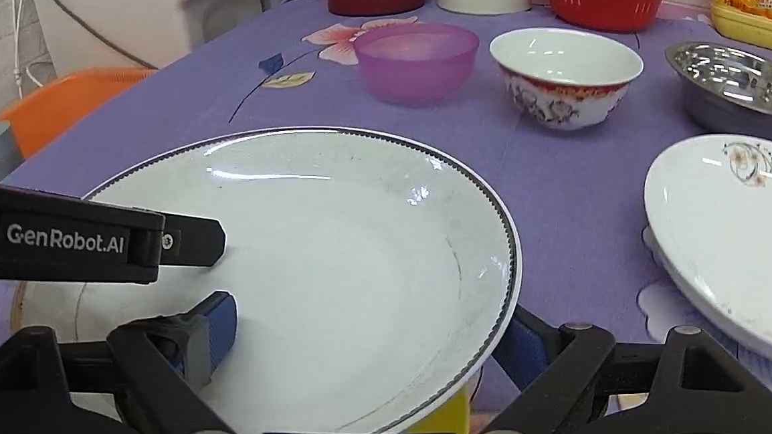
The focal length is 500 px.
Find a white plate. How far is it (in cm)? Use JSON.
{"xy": [768, 240], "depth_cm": 21.0}
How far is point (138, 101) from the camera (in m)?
0.446
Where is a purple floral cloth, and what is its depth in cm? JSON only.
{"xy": [570, 191], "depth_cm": 27.6}
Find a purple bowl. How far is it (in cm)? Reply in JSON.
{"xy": [411, 65], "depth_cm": 34.9}
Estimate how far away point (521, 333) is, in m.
0.109
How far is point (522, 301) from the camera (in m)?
0.213
